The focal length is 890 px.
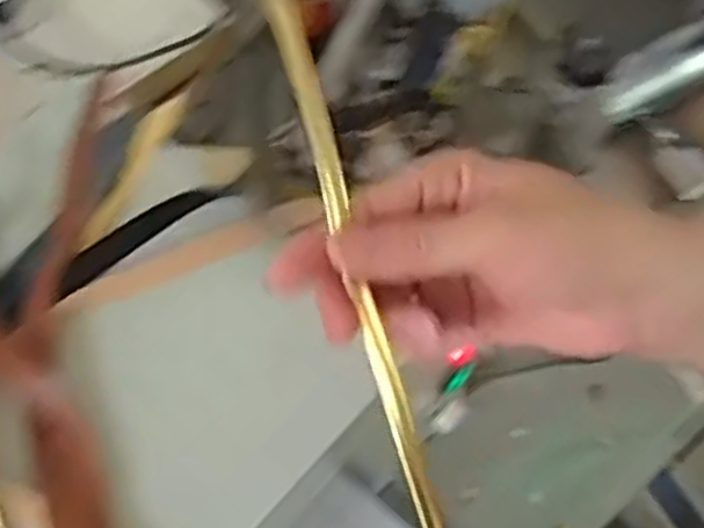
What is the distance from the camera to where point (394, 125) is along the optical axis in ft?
2.84

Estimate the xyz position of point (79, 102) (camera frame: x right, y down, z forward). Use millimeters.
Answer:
(-175, -103, 583)

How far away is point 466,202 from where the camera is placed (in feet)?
1.03

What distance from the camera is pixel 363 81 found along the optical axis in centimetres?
89.1

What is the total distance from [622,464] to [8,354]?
1.708 feet

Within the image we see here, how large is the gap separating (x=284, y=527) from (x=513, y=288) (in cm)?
47.0

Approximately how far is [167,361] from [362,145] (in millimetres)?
426

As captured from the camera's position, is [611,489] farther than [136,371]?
Yes

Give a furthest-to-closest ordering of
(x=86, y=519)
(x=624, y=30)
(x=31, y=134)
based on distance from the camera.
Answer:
(x=624, y=30)
(x=31, y=134)
(x=86, y=519)

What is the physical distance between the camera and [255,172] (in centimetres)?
82.5

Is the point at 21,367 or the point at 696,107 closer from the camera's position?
the point at 21,367

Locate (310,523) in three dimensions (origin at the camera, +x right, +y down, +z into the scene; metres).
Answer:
(-0.034, 0.213, 0.716)

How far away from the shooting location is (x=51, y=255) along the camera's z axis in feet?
1.71

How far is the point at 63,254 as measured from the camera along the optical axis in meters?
0.52

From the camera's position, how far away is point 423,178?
318mm

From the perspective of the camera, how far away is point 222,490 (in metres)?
0.47

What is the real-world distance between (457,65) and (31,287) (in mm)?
517

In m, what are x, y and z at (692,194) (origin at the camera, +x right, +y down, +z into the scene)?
(0.254, -0.051, 0.659)

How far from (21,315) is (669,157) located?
464 millimetres

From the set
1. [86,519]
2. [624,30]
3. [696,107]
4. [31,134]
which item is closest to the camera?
[86,519]

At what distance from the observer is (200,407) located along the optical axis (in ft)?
1.58

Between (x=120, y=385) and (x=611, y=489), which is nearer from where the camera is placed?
(x=120, y=385)

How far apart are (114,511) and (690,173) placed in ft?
1.53
